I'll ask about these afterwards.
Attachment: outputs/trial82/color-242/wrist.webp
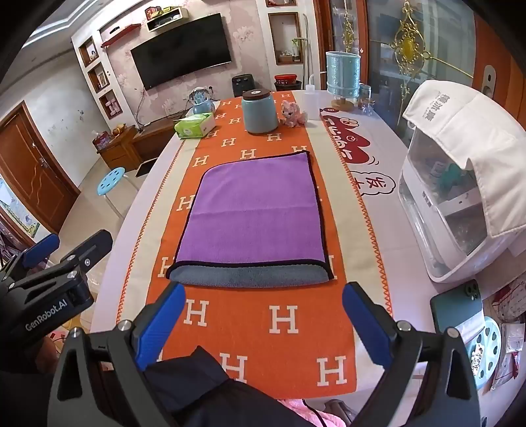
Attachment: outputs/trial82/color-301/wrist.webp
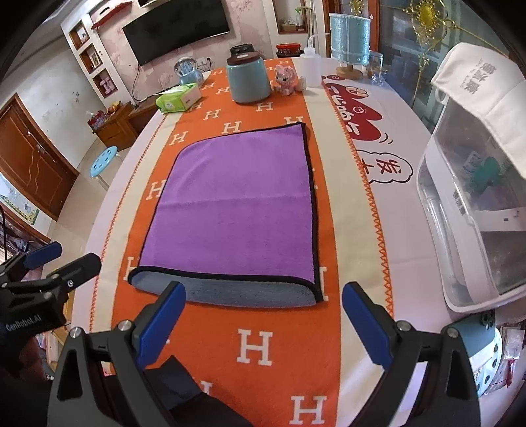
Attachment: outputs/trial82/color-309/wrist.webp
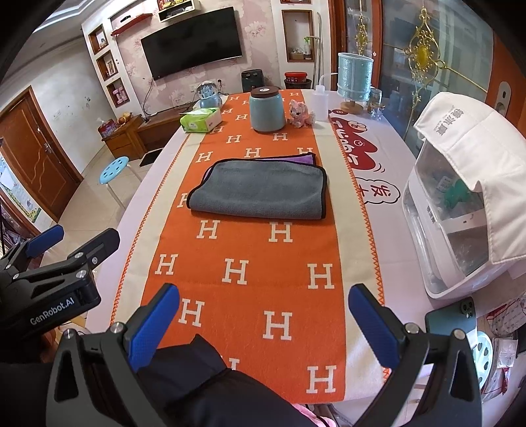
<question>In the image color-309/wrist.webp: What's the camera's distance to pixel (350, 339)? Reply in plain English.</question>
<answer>That's 25.7 centimeters.</answer>
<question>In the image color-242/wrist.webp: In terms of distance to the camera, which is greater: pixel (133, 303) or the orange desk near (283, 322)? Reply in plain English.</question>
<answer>Pixel (133, 303) is further away.</answer>
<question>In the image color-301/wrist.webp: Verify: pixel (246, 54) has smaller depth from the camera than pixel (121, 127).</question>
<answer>Yes.</answer>
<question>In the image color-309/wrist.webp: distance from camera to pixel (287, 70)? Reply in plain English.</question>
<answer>About 161.2 centimeters.</answer>
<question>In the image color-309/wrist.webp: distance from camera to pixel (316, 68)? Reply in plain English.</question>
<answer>Around 150.1 centimeters.</answer>
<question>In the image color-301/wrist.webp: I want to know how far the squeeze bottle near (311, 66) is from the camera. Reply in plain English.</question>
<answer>Roughly 43.2 centimeters from the viewpoint.</answer>
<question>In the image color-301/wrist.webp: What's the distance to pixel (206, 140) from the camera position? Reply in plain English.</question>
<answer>Its depth is about 42.1 centimeters.</answer>
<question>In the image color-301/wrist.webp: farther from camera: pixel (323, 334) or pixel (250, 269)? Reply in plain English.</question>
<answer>Pixel (250, 269), it's more distant.</answer>
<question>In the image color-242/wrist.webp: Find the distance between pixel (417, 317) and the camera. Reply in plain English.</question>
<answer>Estimated at 24.2 centimeters.</answer>
